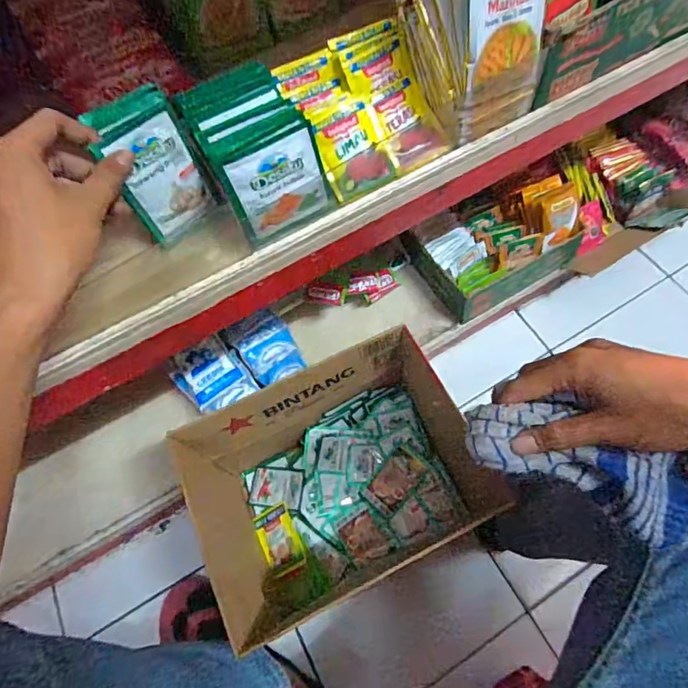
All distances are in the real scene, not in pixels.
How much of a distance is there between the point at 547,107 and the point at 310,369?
0.39 metres

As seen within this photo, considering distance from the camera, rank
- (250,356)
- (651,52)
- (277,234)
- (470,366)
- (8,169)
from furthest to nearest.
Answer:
(470,366), (250,356), (651,52), (277,234), (8,169)

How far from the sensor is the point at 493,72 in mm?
388

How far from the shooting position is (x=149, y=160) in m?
0.37

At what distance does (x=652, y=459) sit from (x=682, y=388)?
0.06 meters

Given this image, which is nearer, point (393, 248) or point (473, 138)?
point (473, 138)

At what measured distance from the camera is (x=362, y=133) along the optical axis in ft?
1.36

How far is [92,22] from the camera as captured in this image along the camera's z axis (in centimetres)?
48.8

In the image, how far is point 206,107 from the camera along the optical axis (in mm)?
390

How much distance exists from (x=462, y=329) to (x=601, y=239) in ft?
1.06

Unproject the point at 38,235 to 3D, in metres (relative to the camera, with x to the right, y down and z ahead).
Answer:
(-0.179, -0.065, 0.288)

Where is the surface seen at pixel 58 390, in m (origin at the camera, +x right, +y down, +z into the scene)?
(-0.446, 0.071, 0.782)

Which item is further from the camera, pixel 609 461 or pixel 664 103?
pixel 664 103

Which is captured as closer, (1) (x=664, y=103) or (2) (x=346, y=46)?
(2) (x=346, y=46)

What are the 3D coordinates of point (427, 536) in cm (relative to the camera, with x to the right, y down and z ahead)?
(12.6, 28.6, 73.4)

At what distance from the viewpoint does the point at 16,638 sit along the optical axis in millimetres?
407

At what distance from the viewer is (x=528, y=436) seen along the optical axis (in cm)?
33.2

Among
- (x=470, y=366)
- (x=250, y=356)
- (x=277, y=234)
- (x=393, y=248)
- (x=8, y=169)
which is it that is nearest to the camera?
(x=8, y=169)

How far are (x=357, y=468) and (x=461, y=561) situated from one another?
206 mm

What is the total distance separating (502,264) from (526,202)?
0.11m

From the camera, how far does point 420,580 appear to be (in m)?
0.75

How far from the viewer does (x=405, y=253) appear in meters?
0.87

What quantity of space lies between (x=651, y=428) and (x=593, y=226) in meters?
0.67
